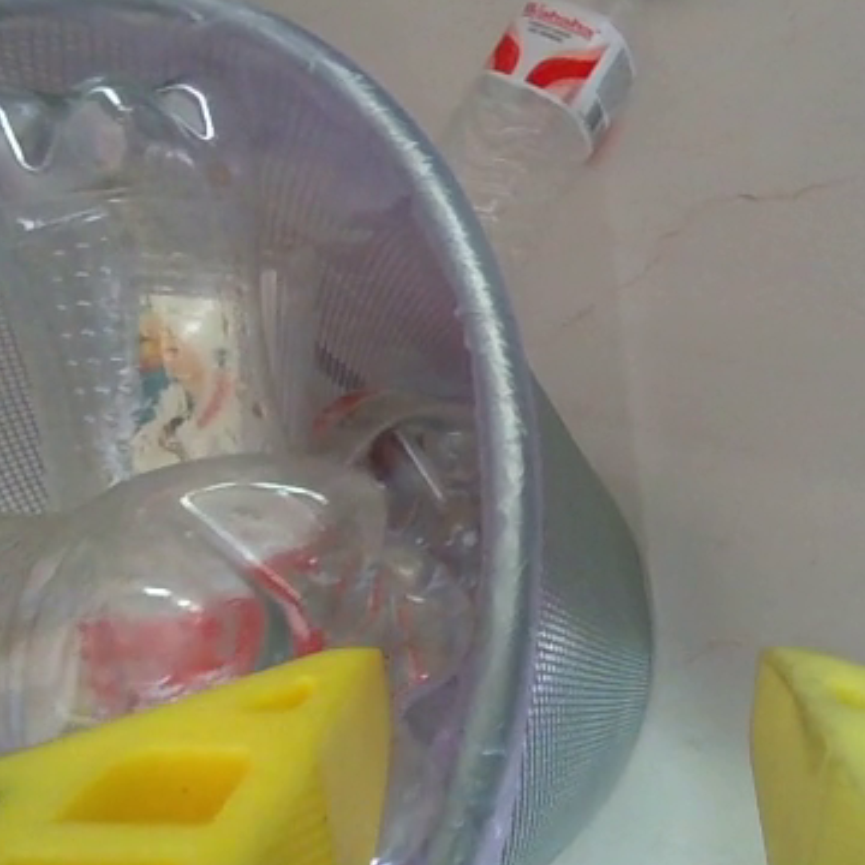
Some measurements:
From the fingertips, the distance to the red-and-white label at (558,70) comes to 38.4 cm.
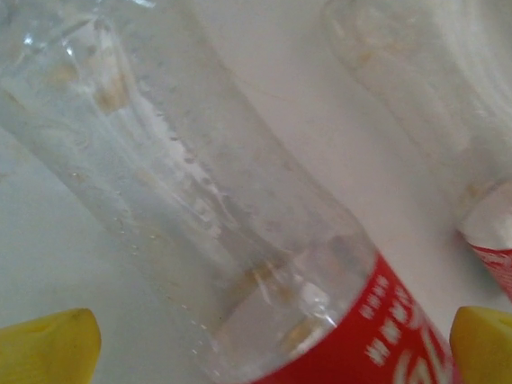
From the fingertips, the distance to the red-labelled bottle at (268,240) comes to 4.9 cm.
